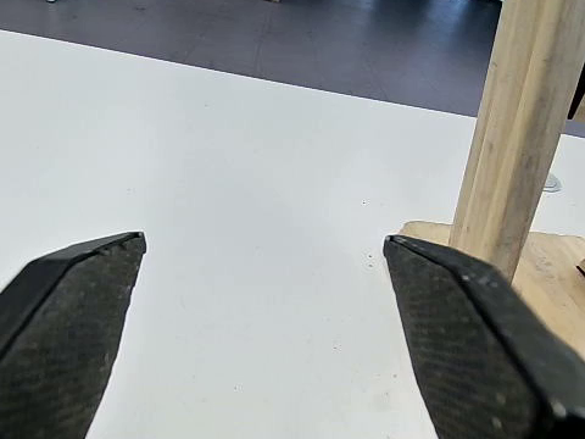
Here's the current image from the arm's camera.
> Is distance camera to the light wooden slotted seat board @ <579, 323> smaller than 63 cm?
yes
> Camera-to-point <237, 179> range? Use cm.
I'd estimate 31.4 cm.
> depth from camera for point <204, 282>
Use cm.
The camera is 22.3 cm from point <204, 282>.
